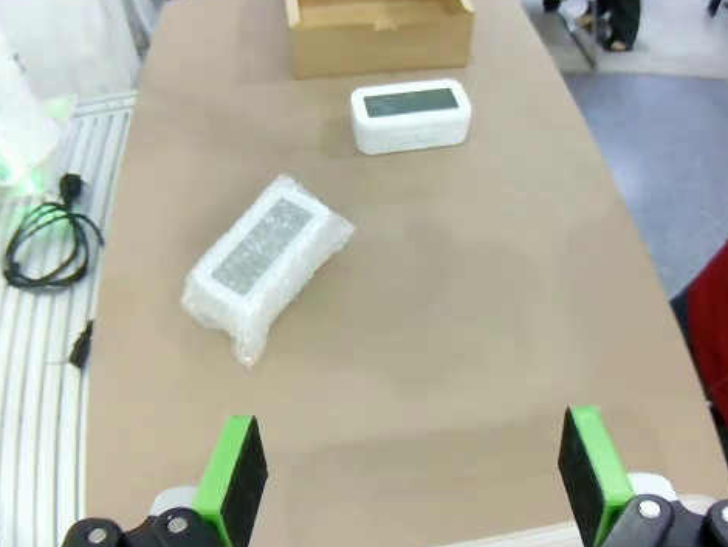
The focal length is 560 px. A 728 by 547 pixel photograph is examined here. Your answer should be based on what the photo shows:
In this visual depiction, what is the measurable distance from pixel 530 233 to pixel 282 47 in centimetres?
45.1

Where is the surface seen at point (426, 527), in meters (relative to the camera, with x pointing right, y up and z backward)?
(0.049, -0.209, -0.431)

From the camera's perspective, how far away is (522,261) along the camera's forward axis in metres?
0.57

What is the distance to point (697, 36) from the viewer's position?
2421 millimetres

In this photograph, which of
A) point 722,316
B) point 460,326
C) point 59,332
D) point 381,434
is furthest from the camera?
point 59,332

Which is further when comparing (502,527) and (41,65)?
(41,65)

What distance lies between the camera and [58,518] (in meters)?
0.55

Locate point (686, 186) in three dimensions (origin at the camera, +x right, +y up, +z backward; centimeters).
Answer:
(120.0, 32.3, -184.7)

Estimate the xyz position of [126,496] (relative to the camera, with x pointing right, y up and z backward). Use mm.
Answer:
(-212, -196, -443)

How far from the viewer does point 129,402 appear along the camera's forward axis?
1.611ft

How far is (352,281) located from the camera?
21.99 inches

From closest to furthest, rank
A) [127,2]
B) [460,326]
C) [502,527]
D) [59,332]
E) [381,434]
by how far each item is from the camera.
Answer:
[502,527] < [381,434] < [460,326] < [59,332] < [127,2]

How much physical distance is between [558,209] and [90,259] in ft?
2.04

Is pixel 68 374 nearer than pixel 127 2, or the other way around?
pixel 68 374

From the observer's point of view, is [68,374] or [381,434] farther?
[68,374]

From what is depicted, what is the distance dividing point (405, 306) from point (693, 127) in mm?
2089

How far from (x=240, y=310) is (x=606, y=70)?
2.26 m

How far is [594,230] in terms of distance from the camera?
0.59 metres

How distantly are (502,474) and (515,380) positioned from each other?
9.0 centimetres

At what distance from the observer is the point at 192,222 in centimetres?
60.1

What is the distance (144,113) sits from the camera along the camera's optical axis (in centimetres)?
70.1

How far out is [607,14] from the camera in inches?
88.46

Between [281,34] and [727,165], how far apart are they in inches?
77.19
